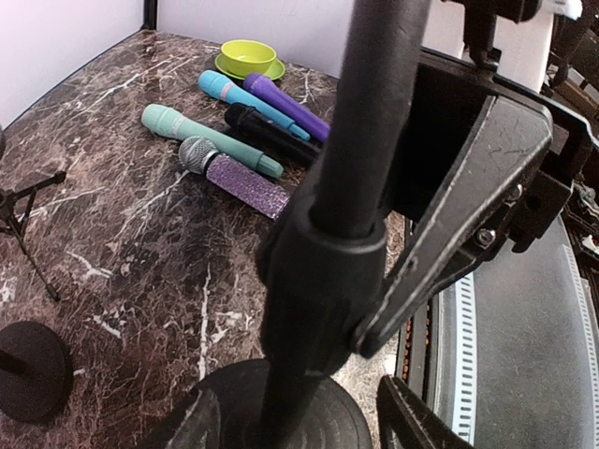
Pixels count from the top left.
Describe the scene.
A dark marbled tabletop holds a group of colourful microphones, with a lime green bowl on a matching plate behind them. A black pole with a clamp-like fitting rises from a round base in the foreground. A small black tripod and another round black base are at the left.
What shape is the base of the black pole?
A flat, round disc
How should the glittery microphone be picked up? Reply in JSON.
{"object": "glittery microphone", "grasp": "around the middle of the handle", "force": "gentle but firm", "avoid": ["squeezing the mesh head", "knocking the neighbouring microphones", "hitting the black pole"]}
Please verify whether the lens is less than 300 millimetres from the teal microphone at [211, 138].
No.
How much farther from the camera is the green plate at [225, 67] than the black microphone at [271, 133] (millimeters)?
103 millimetres.
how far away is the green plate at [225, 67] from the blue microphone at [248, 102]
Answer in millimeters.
139 millimetres.
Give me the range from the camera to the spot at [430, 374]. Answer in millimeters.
335 millimetres.
